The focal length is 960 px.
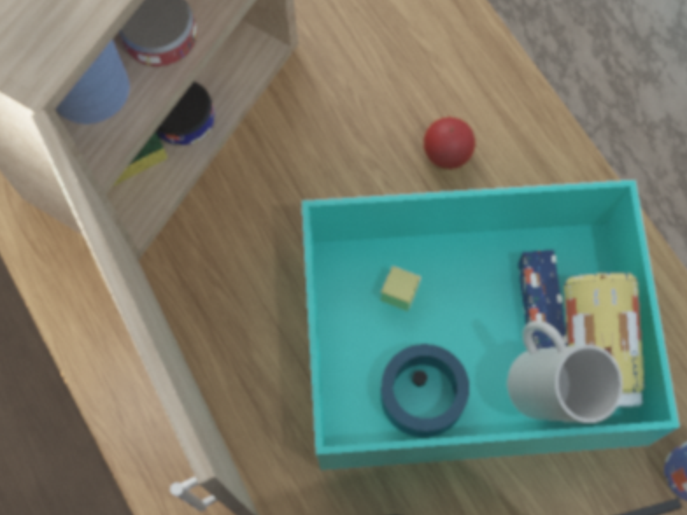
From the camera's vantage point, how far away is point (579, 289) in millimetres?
1093

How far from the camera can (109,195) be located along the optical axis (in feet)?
4.140

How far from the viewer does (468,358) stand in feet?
3.909

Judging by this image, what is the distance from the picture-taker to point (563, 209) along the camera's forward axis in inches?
47.18

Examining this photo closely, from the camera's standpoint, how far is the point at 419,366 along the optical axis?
1189mm

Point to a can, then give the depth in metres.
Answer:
[160,30], 1.087 metres

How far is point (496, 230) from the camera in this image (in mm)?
1250

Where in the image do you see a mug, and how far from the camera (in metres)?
(579, 380), 1.082 metres

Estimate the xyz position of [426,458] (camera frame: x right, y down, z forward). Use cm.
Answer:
(9.8, 23.6, 111.8)

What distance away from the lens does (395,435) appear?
115.9 centimetres

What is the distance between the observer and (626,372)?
106.8cm

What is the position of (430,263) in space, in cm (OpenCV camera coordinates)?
(11.2, 0.8, 123.7)
